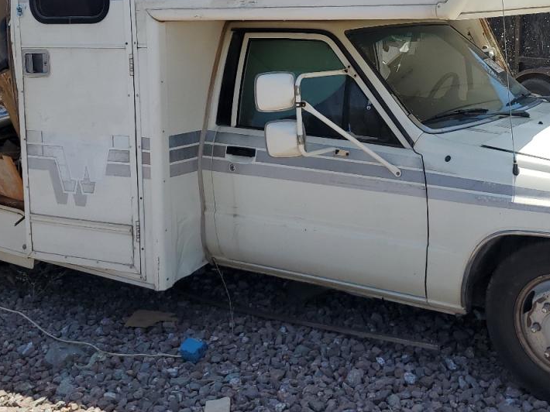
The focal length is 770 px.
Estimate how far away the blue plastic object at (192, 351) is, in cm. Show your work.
Edges: (178, 348), (207, 348)
Actual size ≈ 16.2 cm
Apparent size = 207 - 178 = 29 px
Distance from the camera = focal length * actual size / apparent size = 770 * 16.2 / 29 = 430.1 cm
